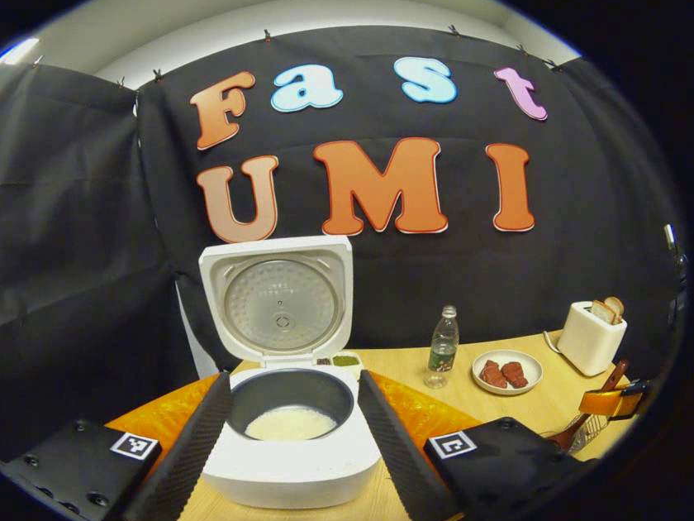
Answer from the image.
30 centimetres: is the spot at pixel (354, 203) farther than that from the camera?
yes

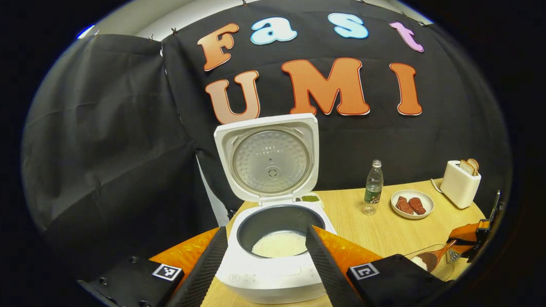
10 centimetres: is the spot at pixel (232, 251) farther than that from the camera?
yes

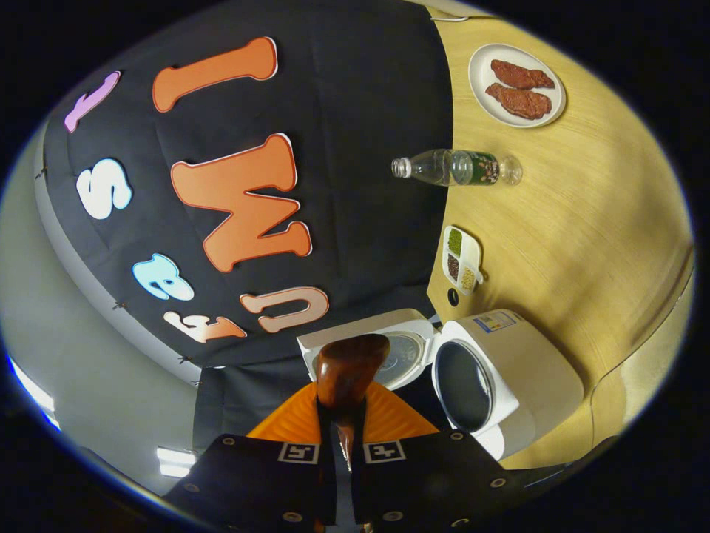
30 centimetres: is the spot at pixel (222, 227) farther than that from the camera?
yes

